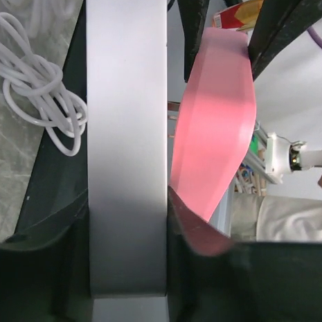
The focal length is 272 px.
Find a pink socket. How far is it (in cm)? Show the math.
Location: (214, 121)
Opposite edges: (178, 118), (253, 132)
Size in the image = √((253 − 178)² + (132 − 118)²) = 76 px
Actual size ≈ 3.1 cm
Depth = focal length × actual size ÷ size in the image = 272 × 3.1 ÷ 76 = 11.1 cm
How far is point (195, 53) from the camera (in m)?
0.153
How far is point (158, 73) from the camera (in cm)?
10.4
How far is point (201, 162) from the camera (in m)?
0.120
